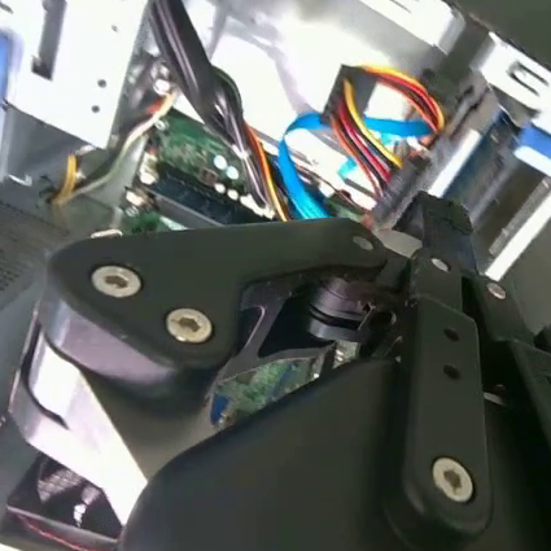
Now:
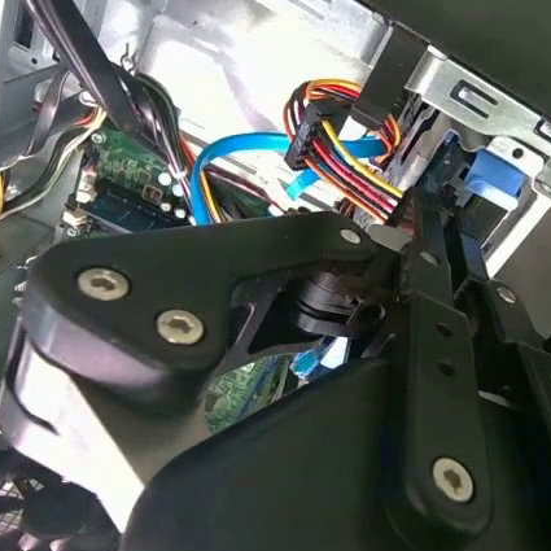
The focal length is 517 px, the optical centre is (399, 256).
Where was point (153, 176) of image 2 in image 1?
[209, 160]
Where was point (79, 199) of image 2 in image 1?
[143, 180]
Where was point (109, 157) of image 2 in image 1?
[169, 142]
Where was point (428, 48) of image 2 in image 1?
[489, 34]
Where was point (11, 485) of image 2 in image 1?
hidden
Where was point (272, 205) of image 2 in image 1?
[324, 184]
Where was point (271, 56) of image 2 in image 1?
[320, 51]
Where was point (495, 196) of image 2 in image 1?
[539, 163]
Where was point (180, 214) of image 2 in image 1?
[233, 195]
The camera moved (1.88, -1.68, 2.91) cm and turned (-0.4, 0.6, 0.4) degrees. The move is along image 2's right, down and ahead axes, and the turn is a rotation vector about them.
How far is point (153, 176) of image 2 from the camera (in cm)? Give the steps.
In image 1: (209, 160)
Lens distortion: small
Without the rotation = (209, 160) rotated by (0.4, -0.6, -0.4) degrees = (202, 157)
Parallax in x = 202 − 153 = 49 px
Pixels from centre = 202 − 399 = -197 px
Depth = (focal length × move right − pixels from centre × move ahead) ÷ parallax = (517 × 1.88 − (-197) × 2.91) ÷ 49 = (971.96 − (-573.27)) ÷ 49 = 1545.23 ÷ 49 = 31.5 cm
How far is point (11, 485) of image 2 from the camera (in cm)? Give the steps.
In image 1: hidden, so can't triangulate
Depth ≈ 34.2 cm
